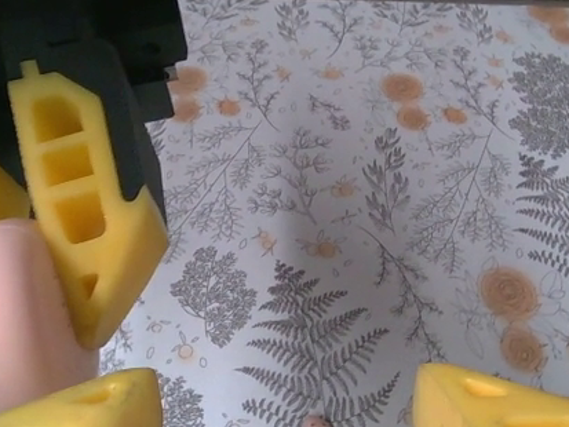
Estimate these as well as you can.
Estimate the distance from the camera to point (55,46).
A) 0.12 metres
B) 0.07 metres
C) 0.04 metres
A
Estimate the distance from the camera to point (121,113).
A) 0.12 metres
B) 0.03 metres
C) 0.06 metres
A
Estimate the distance from the camera to point (404,64).
A) 0.26 metres
B) 1.03 metres
C) 0.52 metres
C
Estimate the distance from the camera to point (86,188).
A) 0.12 metres
B) 0.35 metres
C) 0.21 metres
A
Estimate the distance from the camera to point (564,37).
A) 0.29 metres
B) 1.07 metres
C) 0.55 metres
C
Estimate the distance from the camera to point (302,127).
A) 0.47 metres
B) 0.10 metres
C) 0.22 metres
A
Checking: how far is point (215,262) from my camera right now?
A) 0.18 metres
B) 0.39 metres
B
